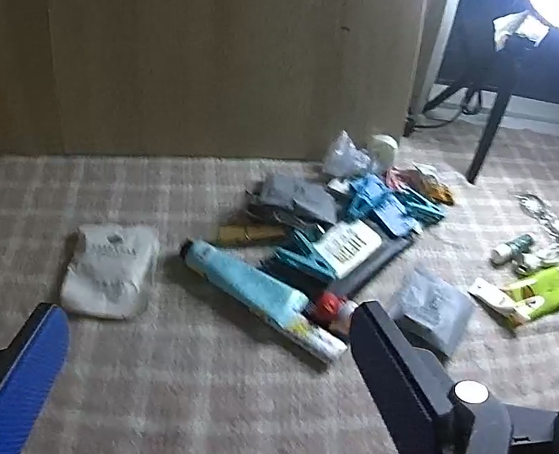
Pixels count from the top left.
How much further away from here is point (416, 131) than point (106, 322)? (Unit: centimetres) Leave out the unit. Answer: 22.3
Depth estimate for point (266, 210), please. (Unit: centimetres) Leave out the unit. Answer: 38.5
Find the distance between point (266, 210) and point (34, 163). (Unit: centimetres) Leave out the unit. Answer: 27.3
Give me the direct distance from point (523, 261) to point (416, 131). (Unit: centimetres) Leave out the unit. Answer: 22.9
